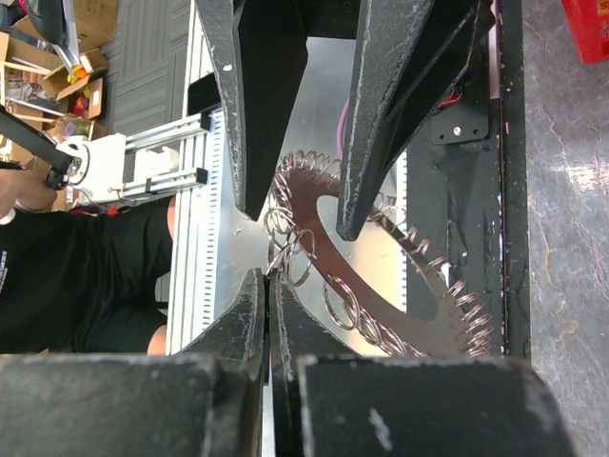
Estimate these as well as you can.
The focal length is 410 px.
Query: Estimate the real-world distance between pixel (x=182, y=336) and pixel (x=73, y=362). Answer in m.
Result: 0.799 m
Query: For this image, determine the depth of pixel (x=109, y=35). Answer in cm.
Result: 257.5 cm
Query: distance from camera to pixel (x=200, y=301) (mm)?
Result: 758 mm
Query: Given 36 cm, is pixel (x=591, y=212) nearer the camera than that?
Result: no
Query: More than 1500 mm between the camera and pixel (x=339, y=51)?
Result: no
